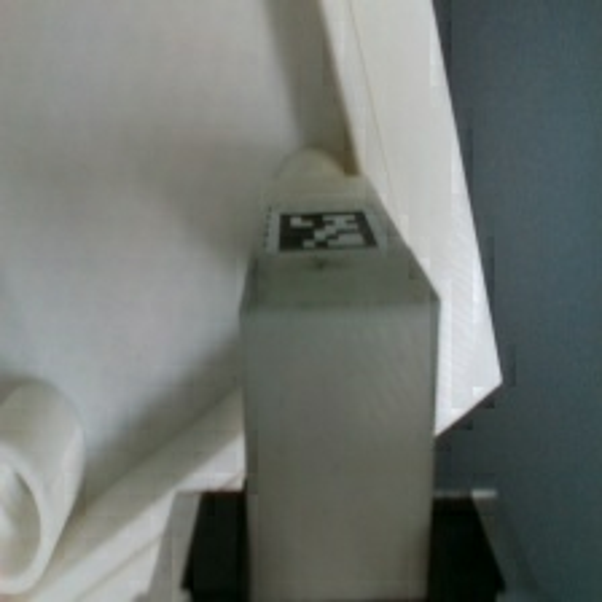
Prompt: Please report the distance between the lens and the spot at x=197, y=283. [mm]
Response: Roughly 158mm

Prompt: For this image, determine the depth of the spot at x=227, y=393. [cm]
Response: Roughly 16.6cm

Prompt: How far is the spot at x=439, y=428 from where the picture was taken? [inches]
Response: Roughly 5.6in

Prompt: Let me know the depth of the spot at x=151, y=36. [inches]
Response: Roughly 5.6in

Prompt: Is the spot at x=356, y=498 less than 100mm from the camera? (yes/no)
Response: Yes

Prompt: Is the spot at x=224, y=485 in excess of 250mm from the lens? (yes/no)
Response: No

